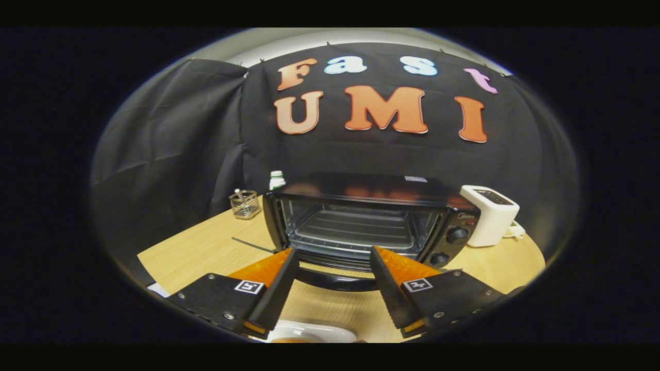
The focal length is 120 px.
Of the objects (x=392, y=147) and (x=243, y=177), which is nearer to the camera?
(x=392, y=147)

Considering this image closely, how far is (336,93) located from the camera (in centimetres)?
44.8

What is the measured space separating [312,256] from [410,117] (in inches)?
27.57

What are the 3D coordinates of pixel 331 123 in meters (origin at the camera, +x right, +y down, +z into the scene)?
(0.002, -0.364, 0.532)

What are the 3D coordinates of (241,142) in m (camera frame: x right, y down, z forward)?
(-0.572, -0.341, 0.564)

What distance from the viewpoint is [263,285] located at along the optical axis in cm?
6.3

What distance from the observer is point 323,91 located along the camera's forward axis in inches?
17.93

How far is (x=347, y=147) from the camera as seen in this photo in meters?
0.57

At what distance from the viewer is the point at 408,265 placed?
85 mm

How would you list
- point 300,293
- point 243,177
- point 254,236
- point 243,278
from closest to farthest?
point 243,278 < point 300,293 < point 254,236 < point 243,177

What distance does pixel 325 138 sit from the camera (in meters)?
0.57

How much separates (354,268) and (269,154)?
2.431ft

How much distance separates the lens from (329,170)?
63.8cm

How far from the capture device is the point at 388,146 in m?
0.51

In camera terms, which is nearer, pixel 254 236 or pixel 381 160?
pixel 254 236

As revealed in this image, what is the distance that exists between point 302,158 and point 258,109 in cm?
43.6

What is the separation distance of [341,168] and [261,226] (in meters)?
0.47

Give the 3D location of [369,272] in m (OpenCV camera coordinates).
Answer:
(0.094, 0.187, 0.239)

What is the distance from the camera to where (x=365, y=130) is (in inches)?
19.88

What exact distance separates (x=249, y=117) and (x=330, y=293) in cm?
91.7

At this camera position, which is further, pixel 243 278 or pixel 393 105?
pixel 393 105

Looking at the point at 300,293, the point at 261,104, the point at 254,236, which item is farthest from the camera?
the point at 261,104

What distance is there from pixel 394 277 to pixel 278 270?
4.03 inches
